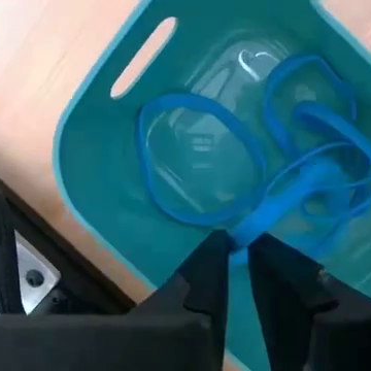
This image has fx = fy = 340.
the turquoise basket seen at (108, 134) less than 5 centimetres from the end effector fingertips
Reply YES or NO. NO.
